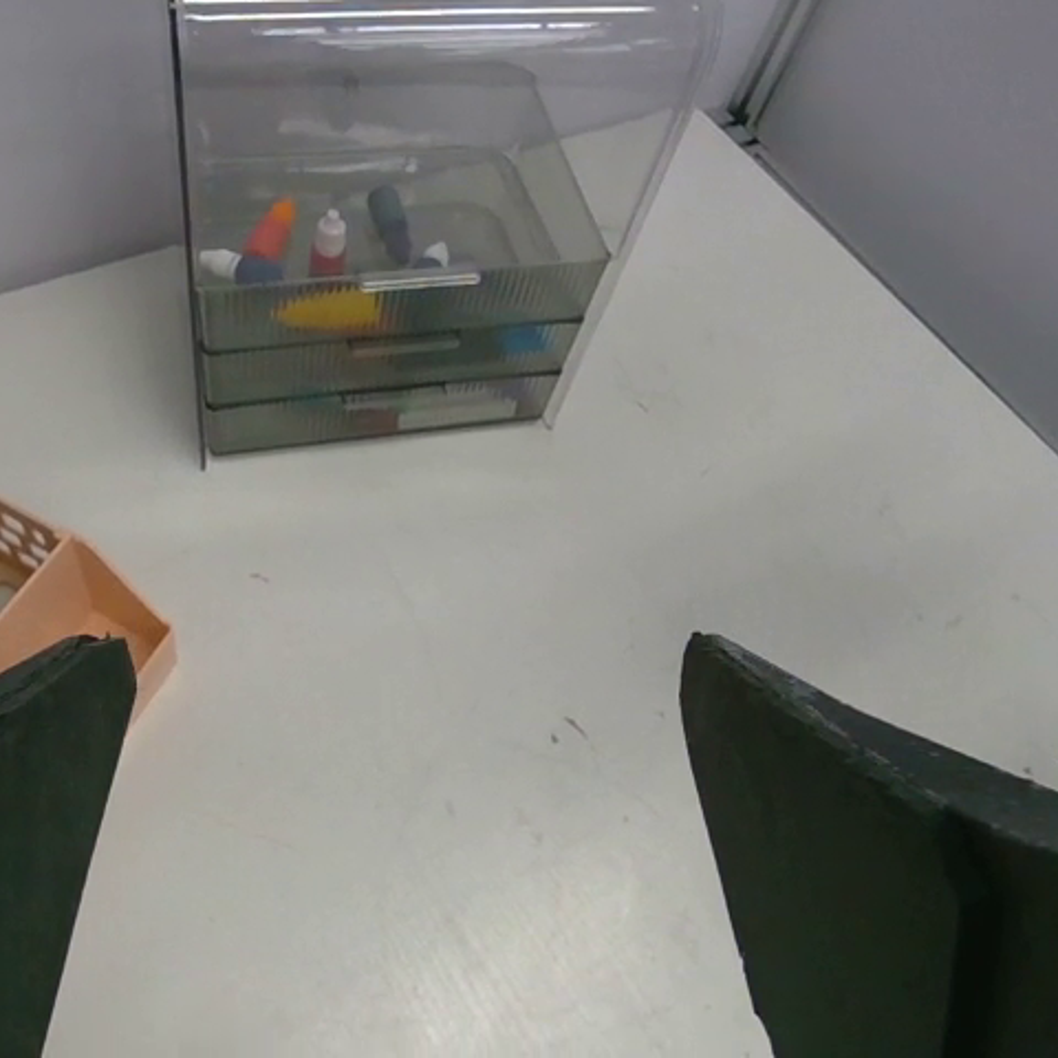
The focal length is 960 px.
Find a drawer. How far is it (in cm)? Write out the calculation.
Pixel: (283, 373)
Endpoints: (205, 379), (570, 349)
Span in pixels = sqrt((570 - 205)**2 + (379 - 349)**2) = 366 px
True span ~ 23.6 cm
Distance from the camera = focal length * true span / span in pixels = 960 * 23.6 / 366 = 61.9 cm
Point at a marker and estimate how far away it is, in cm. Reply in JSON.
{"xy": [329, 236], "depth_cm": 50.1}
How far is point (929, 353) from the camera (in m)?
0.798
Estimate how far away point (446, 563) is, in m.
0.627
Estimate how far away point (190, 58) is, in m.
0.402
